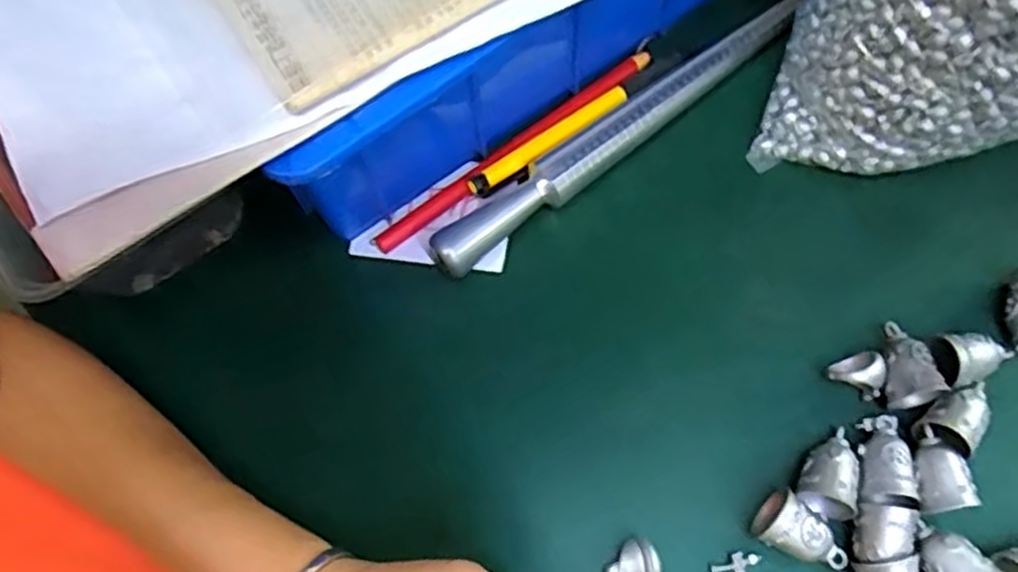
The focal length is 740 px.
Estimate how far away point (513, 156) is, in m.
0.35
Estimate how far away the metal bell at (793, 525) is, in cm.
30.3
